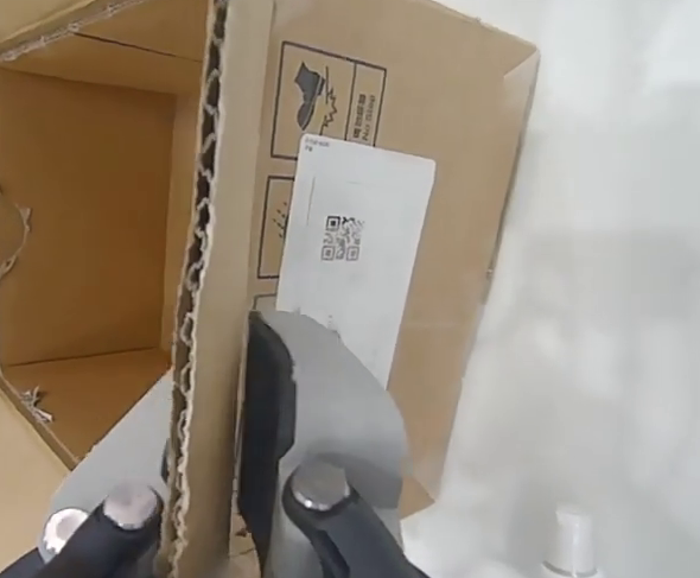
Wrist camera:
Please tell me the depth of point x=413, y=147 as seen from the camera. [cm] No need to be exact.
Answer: ~22 centimeters
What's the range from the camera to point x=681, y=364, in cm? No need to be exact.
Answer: ~25 centimeters
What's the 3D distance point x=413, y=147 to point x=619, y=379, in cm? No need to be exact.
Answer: ~14 centimeters
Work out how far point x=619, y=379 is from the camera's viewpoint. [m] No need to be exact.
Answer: ~0.26 meters
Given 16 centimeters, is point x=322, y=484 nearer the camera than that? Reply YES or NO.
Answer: YES
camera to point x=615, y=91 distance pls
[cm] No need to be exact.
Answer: ~26 centimeters
